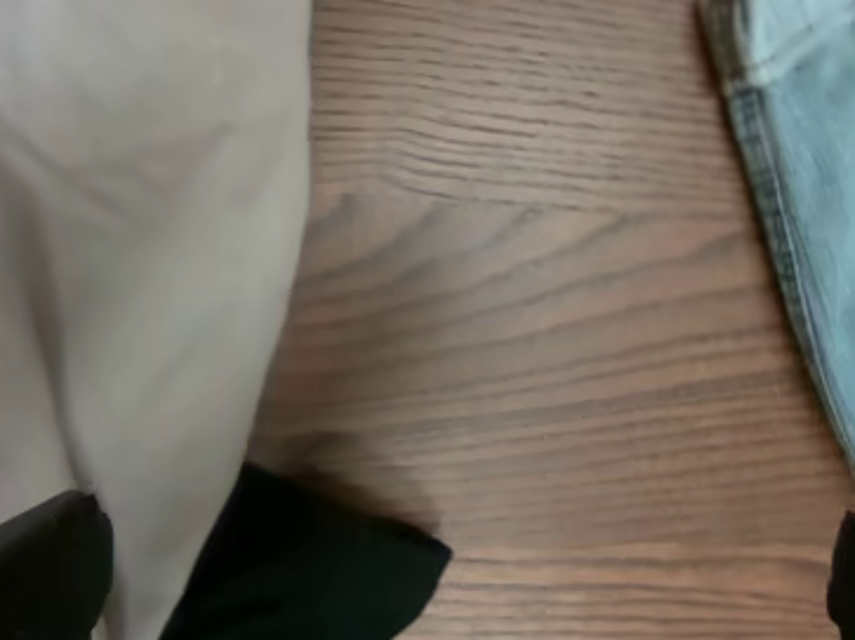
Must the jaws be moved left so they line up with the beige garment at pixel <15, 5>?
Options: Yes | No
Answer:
Yes
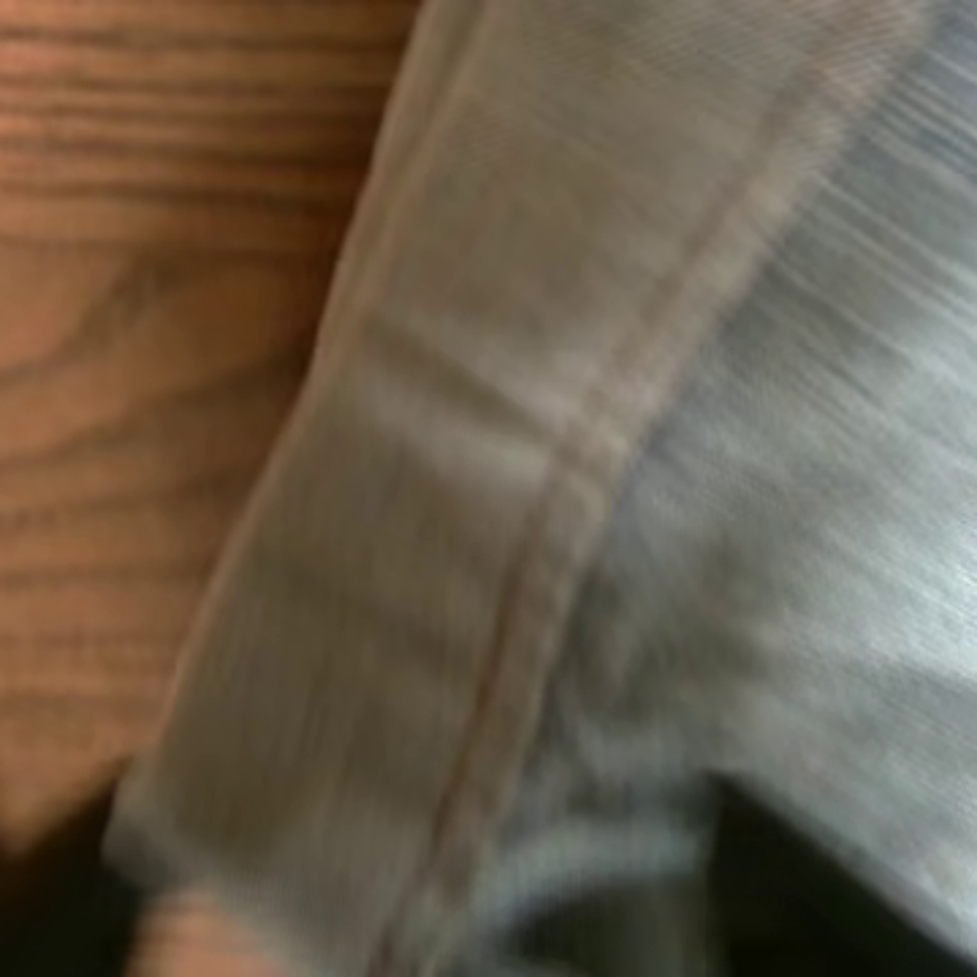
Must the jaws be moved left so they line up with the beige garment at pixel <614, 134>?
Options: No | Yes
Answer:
No
